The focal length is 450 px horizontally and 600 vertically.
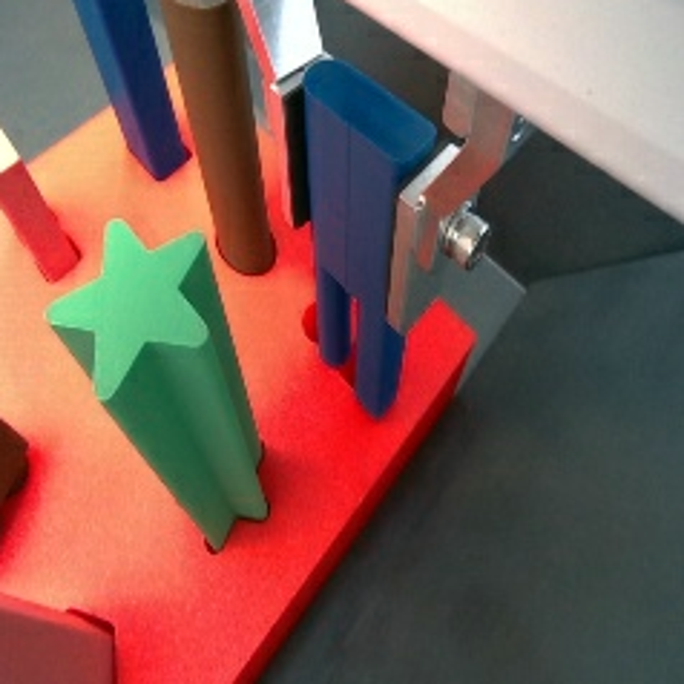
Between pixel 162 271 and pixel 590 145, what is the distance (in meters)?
0.082

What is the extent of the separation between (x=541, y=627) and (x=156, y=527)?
13.8 cm

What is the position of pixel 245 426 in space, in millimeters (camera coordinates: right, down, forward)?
(-32, 21, 150)

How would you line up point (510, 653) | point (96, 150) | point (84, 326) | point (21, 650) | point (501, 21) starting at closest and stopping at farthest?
1. point (501, 21)
2. point (84, 326)
3. point (21, 650)
4. point (510, 653)
5. point (96, 150)

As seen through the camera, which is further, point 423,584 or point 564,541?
point 423,584

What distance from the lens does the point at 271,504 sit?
0.178 meters

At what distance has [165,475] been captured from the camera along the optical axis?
0.115m

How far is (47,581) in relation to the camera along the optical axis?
164 mm

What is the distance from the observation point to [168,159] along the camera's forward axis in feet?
0.780

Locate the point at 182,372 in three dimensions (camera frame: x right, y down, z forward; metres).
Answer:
(-0.035, 0.005, 0.097)

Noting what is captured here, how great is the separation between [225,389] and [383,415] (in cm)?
9.5

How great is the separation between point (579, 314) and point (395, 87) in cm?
15.6

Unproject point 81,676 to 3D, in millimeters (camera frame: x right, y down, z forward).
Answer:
(-79, 76, 134)

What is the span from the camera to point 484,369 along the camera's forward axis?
0.244 metres

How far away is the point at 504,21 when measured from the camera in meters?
0.068

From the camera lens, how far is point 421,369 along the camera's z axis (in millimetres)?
201

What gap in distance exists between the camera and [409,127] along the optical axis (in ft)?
0.371

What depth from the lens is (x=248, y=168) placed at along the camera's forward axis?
0.178 meters

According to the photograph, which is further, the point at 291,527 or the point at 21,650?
the point at 291,527

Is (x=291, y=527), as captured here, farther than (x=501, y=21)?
Yes

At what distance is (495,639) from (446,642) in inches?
0.67

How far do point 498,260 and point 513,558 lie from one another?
0.164m

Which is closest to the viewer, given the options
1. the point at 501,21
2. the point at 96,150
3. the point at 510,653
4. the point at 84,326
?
the point at 501,21
